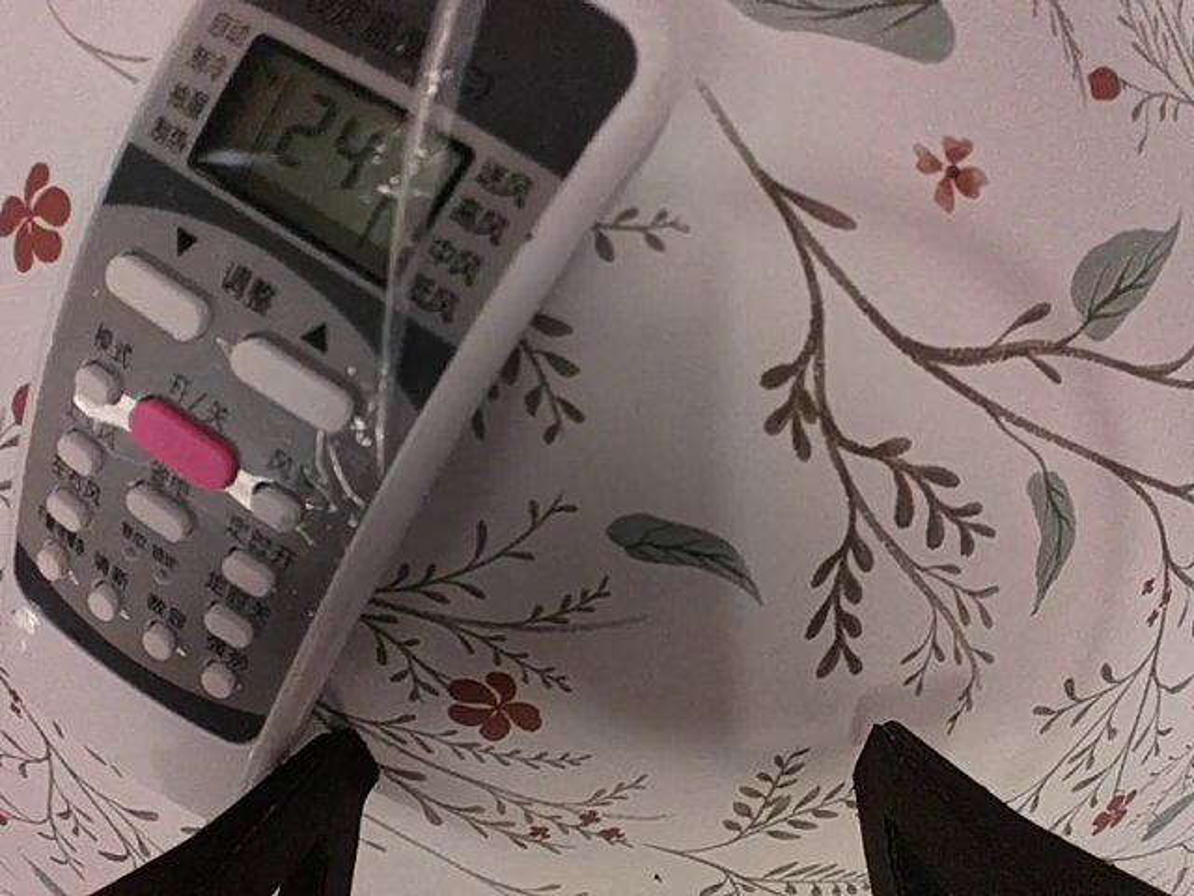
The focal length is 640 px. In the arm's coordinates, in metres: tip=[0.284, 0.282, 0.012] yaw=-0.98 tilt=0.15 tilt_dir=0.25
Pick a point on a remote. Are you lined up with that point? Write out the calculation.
Remote: at (209, 523)
Spot straight below the gripper: (606, 760)
Offset right in the image ≈ -0.046 m
Offset up in the image ≈ 0.051 m
Image right, in the arm's axes = (cos(yaw), sin(yaw)) = (cos(-0.98), sin(-0.98)) = (0.557, -0.830)
Image up, in the arm's axes = (-sin(yaw), cos(yaw)) = (0.830, 0.557)
Move = offset right × image right + offset up × image up = -0.046 × (0.557, -0.830) + 0.051 × (0.830, 0.557) = (0.017, 0.067) m
New position = tip + move = (0.284, 0.282) + (0.017, 0.067) = (0.301, 0.349) m
Length of the move = √(0.017² + 0.067²) = 0.069 m
Lined up (within 0.02 m)? 0.069 ≥ 0.02, so no
